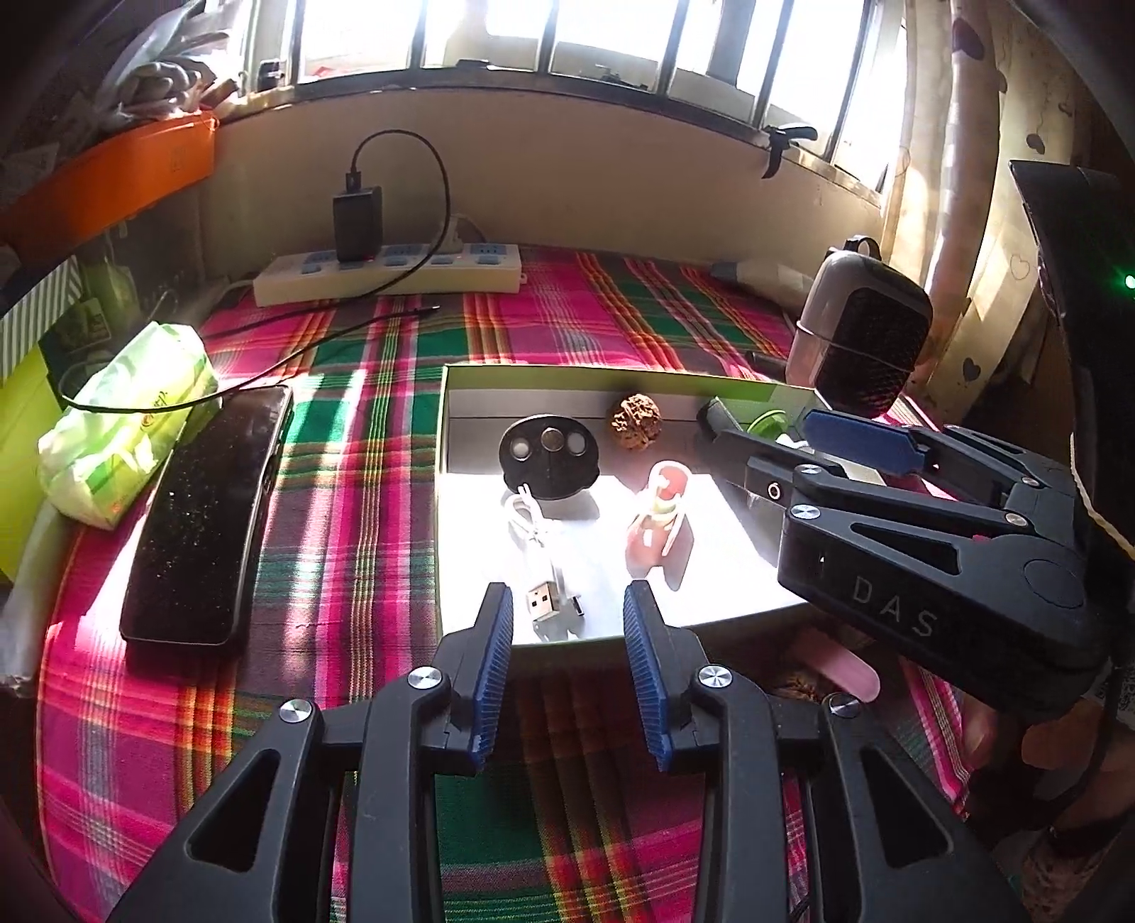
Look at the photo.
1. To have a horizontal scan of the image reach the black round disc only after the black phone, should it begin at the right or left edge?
left
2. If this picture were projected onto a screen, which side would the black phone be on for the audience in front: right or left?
left
